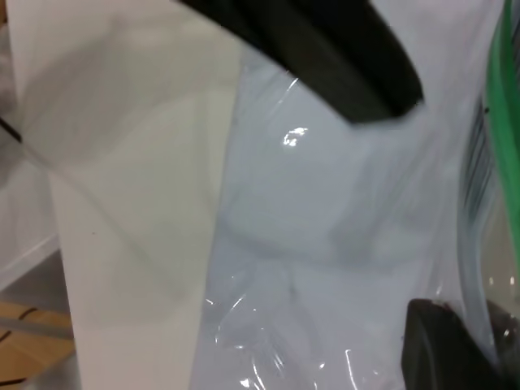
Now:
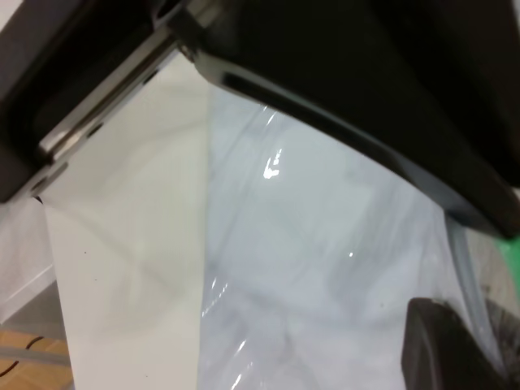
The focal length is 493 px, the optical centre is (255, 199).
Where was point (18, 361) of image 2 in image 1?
[10, 331]
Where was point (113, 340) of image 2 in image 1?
[120, 327]
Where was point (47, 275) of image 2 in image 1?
[45, 249]
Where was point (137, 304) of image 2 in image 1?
[148, 291]
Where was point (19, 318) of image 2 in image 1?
[13, 288]
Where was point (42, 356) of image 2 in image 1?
[35, 327]
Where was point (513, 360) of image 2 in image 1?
on the gripper
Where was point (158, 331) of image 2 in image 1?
[168, 322]
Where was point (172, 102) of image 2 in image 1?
[193, 82]
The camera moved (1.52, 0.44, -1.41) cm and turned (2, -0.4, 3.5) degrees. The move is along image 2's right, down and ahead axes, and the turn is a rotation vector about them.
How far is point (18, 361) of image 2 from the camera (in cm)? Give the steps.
In image 1: (10, 331)
Lens distortion: small
Without the rotation = (10, 331) rotated by (-2, 0.4, -3.5) degrees = (21, 364)
Parallax in x = 21 - 18 = 3 px, too small to triangulate
Depth by eye: about 150.5 cm
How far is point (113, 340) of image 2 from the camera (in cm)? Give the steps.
In image 1: (120, 327)
Lens distortion: small
Without the rotation = (120, 327) rotated by (-2, 0.4, -3.5) degrees = (131, 353)
Parallax in x = 131 - 113 = 18 px
Pixels from centre = 131 - 255 = -124 px
Depth = (focal length * move right - pixels from centre * move ahead) / parallax = (493 * 1.52 - (-124) * (-1.41)) / 18 = (749.36 - 174.84) / 18 = 574.52 / 18 = 31.9 cm
